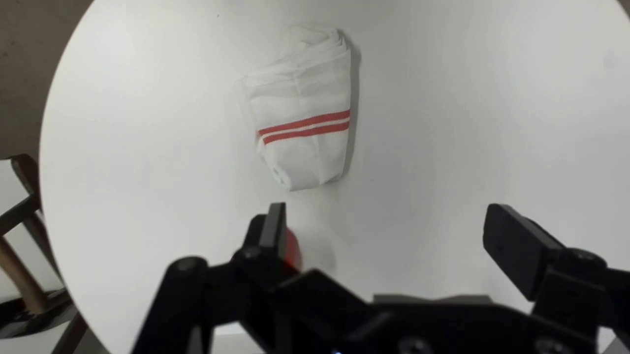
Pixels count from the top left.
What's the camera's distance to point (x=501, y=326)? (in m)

0.089

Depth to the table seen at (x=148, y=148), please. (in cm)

52.1

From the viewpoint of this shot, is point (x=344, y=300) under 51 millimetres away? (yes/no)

No.

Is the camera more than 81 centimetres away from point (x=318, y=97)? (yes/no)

No.

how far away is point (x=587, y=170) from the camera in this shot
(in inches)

18.3

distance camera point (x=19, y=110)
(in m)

1.483

